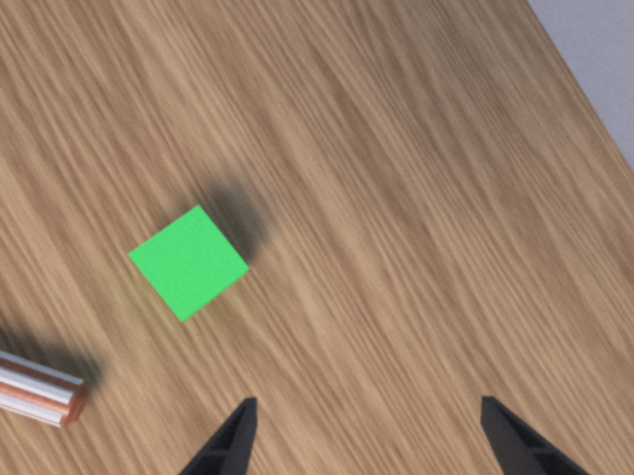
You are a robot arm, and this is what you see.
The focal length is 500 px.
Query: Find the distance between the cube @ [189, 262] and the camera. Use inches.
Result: 9.2 in
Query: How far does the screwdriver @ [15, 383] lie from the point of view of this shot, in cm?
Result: 22.5 cm
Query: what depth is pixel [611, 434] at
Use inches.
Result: 12.1 in
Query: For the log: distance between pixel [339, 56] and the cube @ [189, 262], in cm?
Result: 16.4 cm
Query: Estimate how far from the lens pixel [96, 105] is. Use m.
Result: 0.273 m
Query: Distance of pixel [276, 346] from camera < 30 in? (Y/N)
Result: Y
